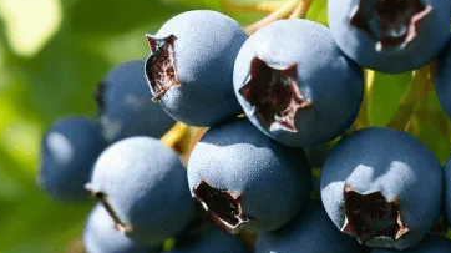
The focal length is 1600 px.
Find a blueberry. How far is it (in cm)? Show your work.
Position in the image: (297, 84)
Edge pixels: (247, 38), (346, 128)
Span in pixels = sqrt((346 - 247)^2 + (128 - 38)^2) = 134 px
Real span ≈ 1.5 cm
Depth = focal length * real span / span in pixels = 1600 * 1.5 / 134 = 17.9 cm
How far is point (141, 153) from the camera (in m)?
0.198
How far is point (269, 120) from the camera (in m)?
0.176
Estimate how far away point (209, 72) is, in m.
0.181
